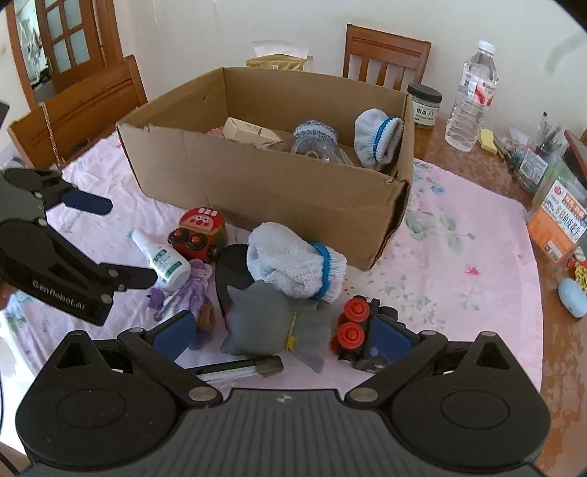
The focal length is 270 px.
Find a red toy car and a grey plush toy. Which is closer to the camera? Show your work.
Red toy car: at (200, 236), depth ≈ 23.5 cm
Grey plush toy: at (266, 321), depth ≈ 16.9 cm
Comparison: 16.9 < 23.5
Answer: grey plush toy
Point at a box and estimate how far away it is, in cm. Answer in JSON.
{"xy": [351, 209], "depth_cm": 19.1}
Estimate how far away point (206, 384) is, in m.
0.060
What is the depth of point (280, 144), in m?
0.331
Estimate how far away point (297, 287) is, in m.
0.181
